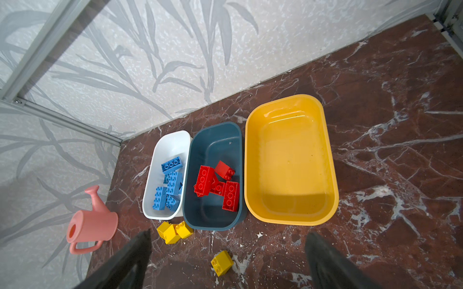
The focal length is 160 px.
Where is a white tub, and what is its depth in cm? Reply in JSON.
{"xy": [172, 146], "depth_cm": 58.2}
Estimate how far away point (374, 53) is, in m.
0.367
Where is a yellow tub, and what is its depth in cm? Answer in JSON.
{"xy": [291, 195], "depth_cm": 35.0}
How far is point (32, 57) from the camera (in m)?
0.420
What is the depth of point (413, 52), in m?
0.330
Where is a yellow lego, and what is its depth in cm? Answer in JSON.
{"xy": [222, 263], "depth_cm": 35.5}
